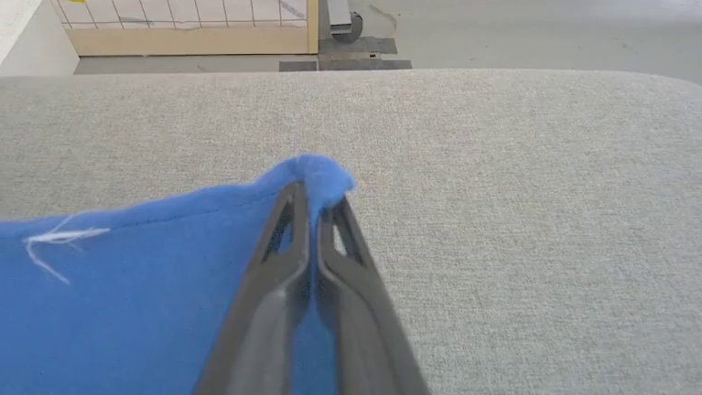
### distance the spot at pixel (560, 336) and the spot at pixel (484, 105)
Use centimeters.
14.9

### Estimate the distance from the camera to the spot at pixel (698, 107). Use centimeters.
32.4

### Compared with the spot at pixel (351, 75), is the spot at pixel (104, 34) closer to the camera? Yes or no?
no

